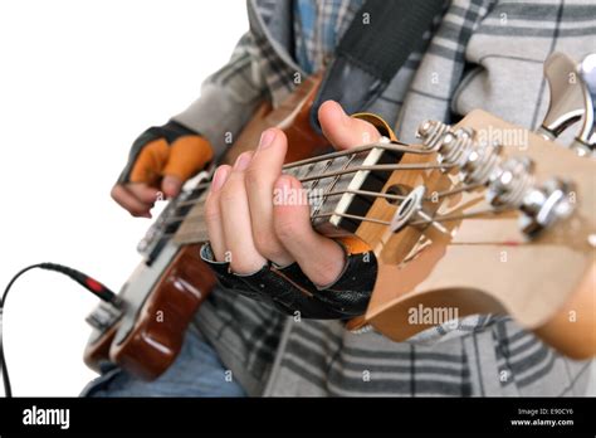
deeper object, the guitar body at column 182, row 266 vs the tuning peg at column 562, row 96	The guitar body
